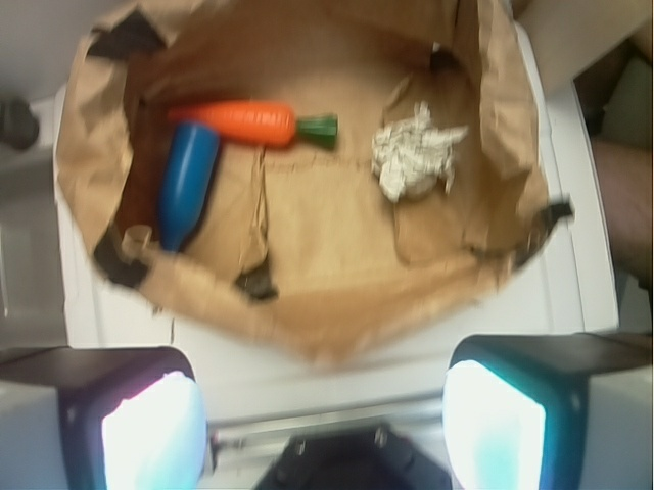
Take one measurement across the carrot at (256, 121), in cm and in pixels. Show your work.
Actual span: about 12.6 cm
Endpoints: (170, 111), (336, 132)
Span in pixels = sqrt((336 - 170)^2 + (132 - 111)^2) = 167 px
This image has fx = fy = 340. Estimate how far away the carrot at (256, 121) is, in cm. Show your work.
Depth = focal length * actual span / span in pixels = 340 * 12.6 / 167 = 25.7 cm
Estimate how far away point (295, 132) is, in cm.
25.4
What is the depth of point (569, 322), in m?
0.261
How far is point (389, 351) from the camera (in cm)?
25.9
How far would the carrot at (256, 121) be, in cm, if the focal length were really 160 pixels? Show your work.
Depth = focal length * actual span / span in pixels = 160 * 12.6 / 167 = 12.1 cm
